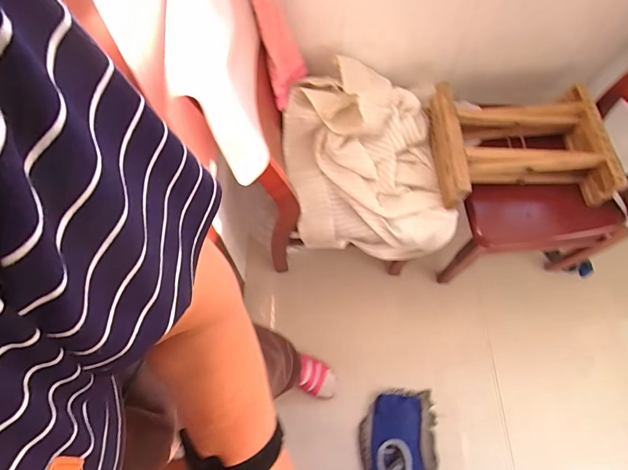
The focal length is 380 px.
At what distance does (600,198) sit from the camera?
86.6 cm

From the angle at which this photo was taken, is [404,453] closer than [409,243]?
No

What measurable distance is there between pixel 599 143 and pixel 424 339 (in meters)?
0.694

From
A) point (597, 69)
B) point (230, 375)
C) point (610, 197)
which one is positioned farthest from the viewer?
point (597, 69)

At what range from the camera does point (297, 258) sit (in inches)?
47.50

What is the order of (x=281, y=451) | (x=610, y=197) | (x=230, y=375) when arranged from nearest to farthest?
1. (x=230, y=375)
2. (x=281, y=451)
3. (x=610, y=197)

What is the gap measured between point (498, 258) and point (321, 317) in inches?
26.64

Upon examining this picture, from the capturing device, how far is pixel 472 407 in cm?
108.8

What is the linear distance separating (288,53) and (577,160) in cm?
68.5

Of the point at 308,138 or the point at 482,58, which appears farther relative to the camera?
the point at 482,58

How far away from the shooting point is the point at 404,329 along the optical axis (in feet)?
3.978

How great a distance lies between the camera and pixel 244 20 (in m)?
0.674

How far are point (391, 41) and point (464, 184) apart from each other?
473 mm

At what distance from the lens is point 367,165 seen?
0.857 metres

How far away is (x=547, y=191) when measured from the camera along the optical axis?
0.921m

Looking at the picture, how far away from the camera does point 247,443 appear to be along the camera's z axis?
301 millimetres

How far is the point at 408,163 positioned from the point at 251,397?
2.422 ft

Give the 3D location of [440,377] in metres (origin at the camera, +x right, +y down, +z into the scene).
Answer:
(0.377, 0.423, 1.141)

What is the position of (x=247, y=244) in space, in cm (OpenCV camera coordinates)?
(-20.7, 3.0, 119.0)

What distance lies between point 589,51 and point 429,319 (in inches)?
32.89

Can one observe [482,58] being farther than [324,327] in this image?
No

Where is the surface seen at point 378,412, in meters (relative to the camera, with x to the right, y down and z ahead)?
(0.174, 0.481, 1.042)

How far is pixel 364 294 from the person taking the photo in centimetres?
123.9
